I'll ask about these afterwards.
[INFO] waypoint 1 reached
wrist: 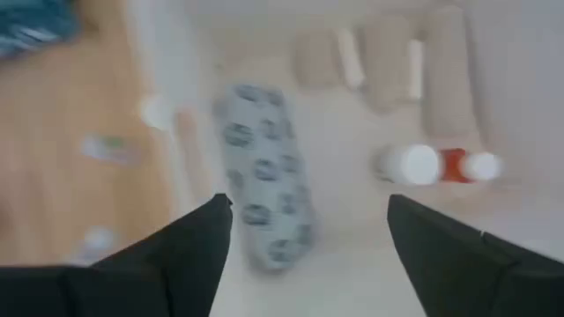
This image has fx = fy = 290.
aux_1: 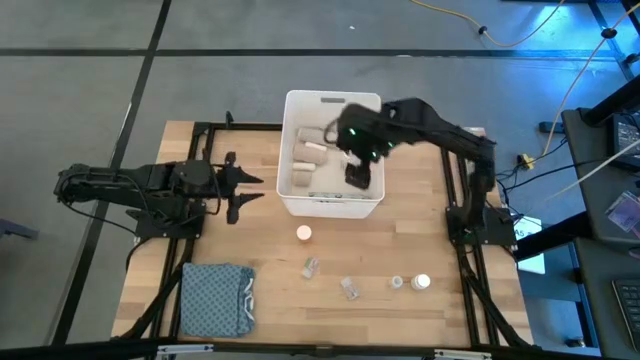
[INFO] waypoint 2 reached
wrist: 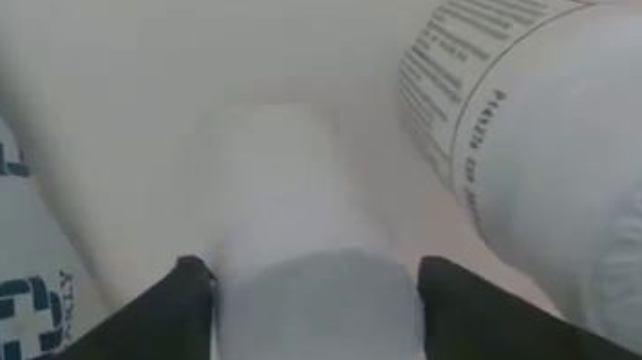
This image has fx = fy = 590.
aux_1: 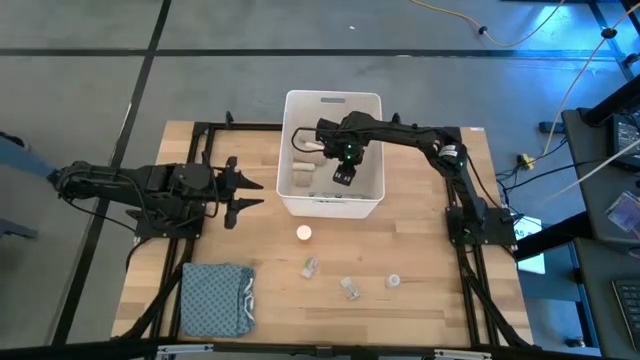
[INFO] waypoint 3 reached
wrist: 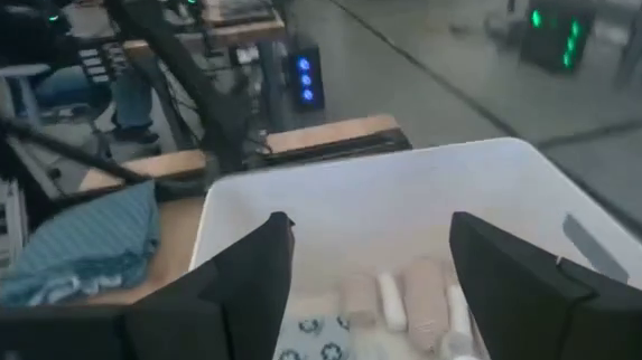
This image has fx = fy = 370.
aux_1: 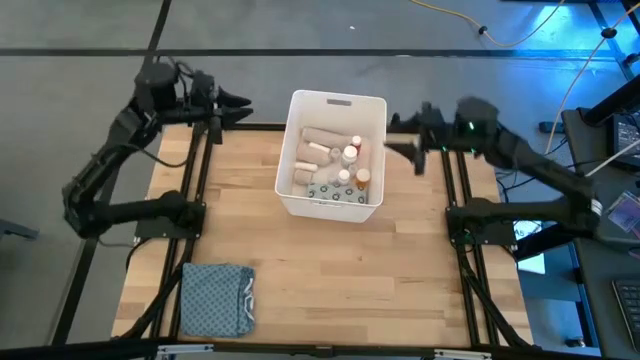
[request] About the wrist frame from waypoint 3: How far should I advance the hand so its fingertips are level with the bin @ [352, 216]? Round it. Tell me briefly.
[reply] I'd say 33 centimetres.
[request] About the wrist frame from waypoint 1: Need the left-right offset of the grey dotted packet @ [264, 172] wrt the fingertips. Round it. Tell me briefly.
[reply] 3 centimetres left, roughly.
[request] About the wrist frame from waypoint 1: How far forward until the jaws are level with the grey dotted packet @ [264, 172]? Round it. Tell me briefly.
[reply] That'd be 16 centimetres.
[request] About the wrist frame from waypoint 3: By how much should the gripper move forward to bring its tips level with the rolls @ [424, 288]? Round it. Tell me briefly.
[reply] It's 29 centimetres.
